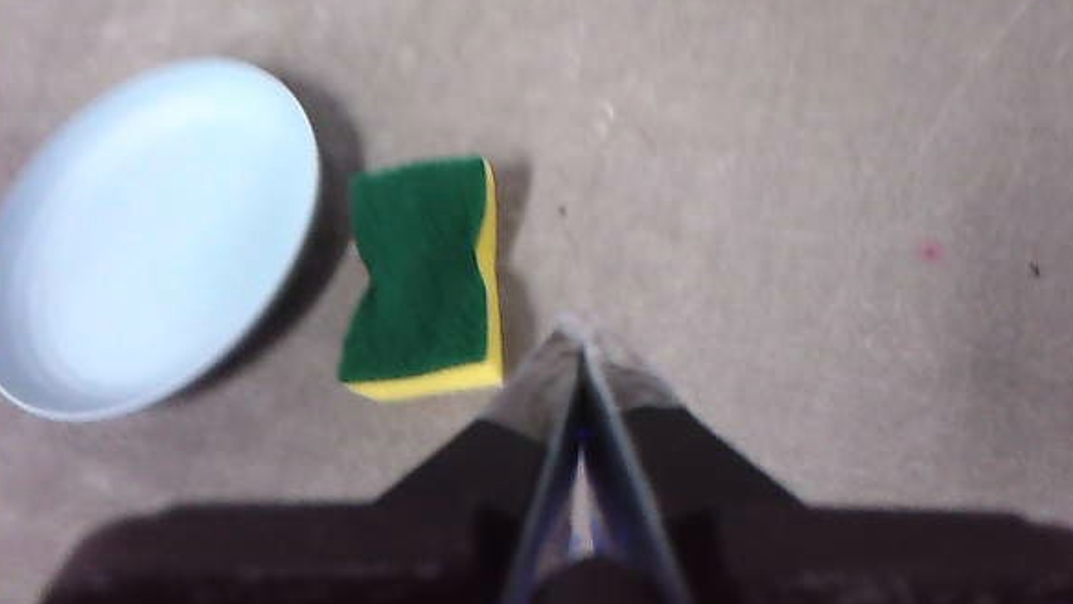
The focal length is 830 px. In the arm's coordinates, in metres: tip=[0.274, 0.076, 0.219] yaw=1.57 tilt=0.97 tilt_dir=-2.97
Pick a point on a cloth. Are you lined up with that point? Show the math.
Cloth: pixel (418, 278)
Going straight down, the gripper lands at: (717, 556)
Offset right in the picture ≈ -0.115 m
Offset up in the picture ≈ 0.108 m
Picture right, in the arm's axes = (cos(yaw), sin(yaw)) = (cos(1.57), sin(1.57)) = (0.001, 1.000)
Picture up, in the arm's axes = (-sin(yaw), cos(yaw)) = (-1.000, 0.001)
Move = offset right × picture right + offset up × picture up = -0.115 × (0.001, 1.000) + 0.108 × (-1.000, 0.001) = (-0.108, -0.115) m
Goal = tip + move = (0.274, 0.076) + (-0.108, -0.115) = (0.166, -0.039) m
Length of the move = √((-0.108)² + (-0.115)²) = 0.158 m
Lined up (within 0.02 m)? 0.158 ≥ 0.02, so no
